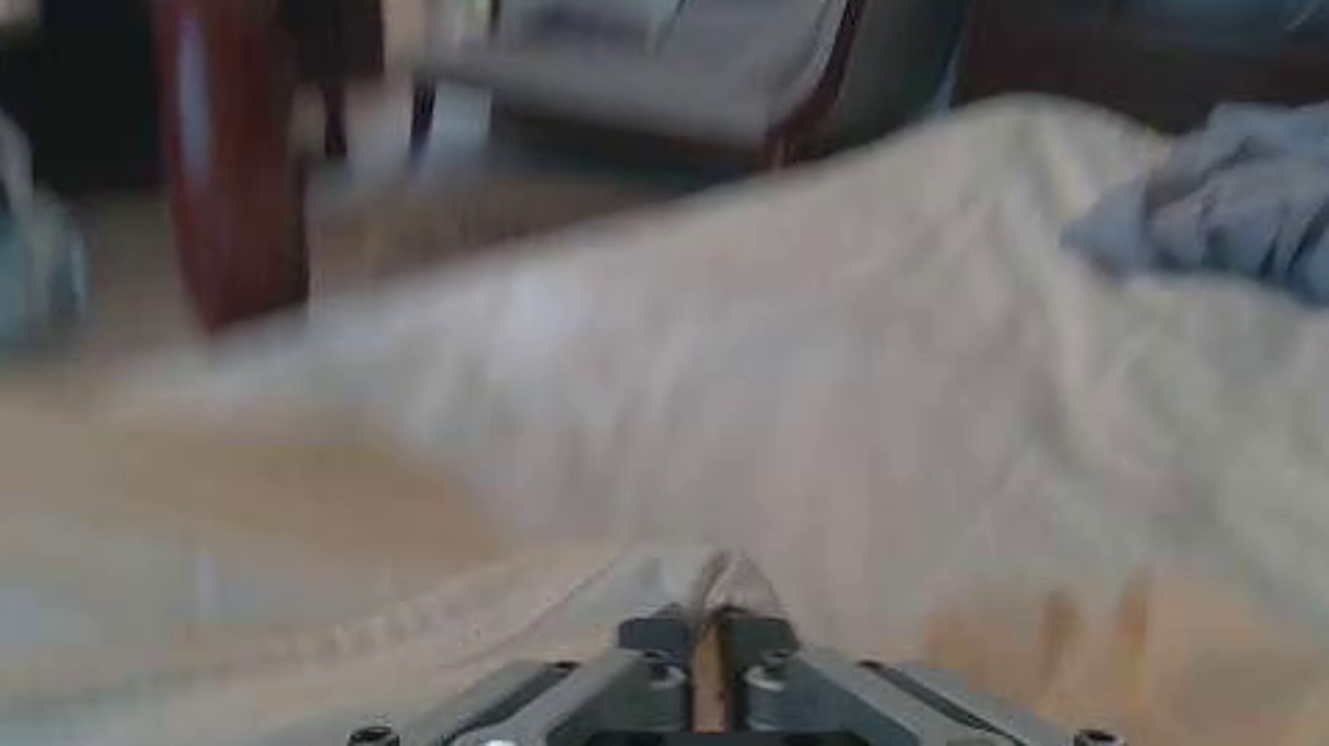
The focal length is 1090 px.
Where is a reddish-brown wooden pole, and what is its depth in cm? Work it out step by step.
Pixel: (223, 62)
Opposite edges: (157, 24), (270, 11)
Size in pixels = √((270 - 157)² + (24 - 11)²) = 114 px
Actual size ≈ 8.0 cm
Distance = focal length · actual size / size in pixels = 1090 · 8.0 / 114 = 76.5 cm
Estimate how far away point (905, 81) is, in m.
3.223
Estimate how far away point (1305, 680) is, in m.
0.312
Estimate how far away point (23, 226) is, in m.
2.090
